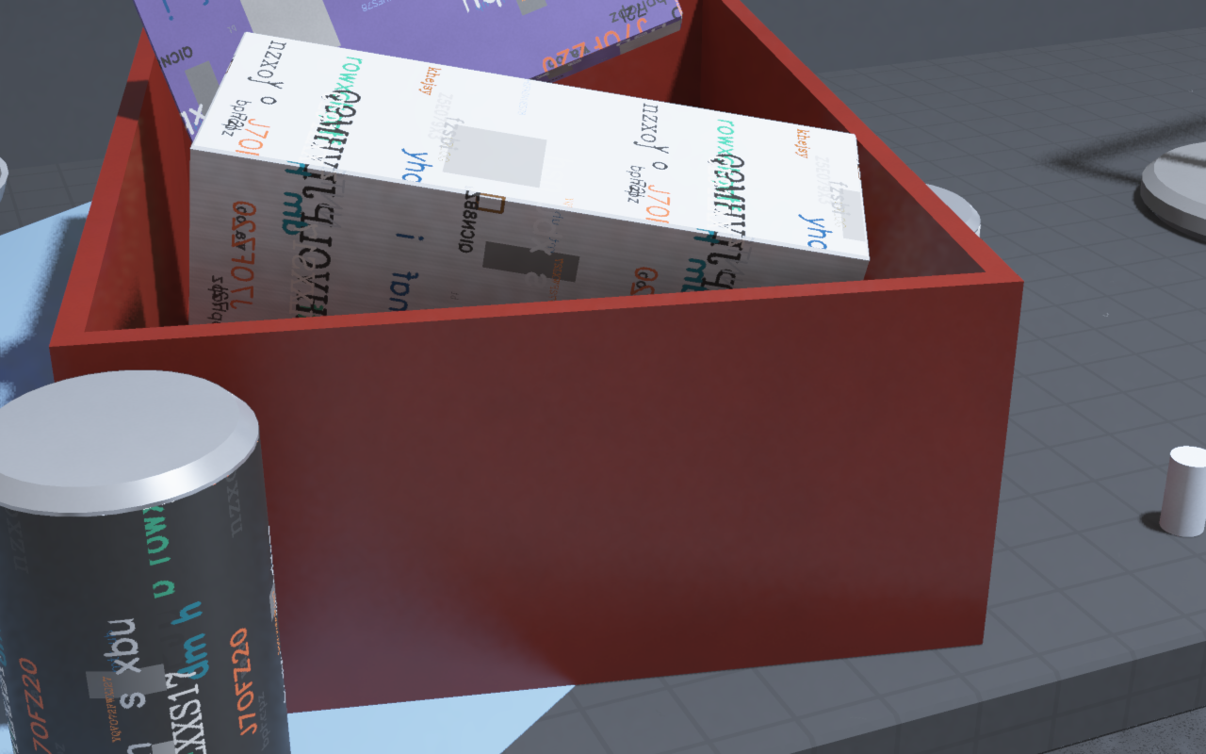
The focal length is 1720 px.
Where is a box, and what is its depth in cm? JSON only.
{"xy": [493, 191], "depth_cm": 47.8}
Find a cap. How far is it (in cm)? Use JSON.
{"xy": [1185, 493], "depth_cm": 57.7}
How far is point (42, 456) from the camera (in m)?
0.378
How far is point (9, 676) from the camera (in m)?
0.394
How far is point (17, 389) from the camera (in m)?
0.686
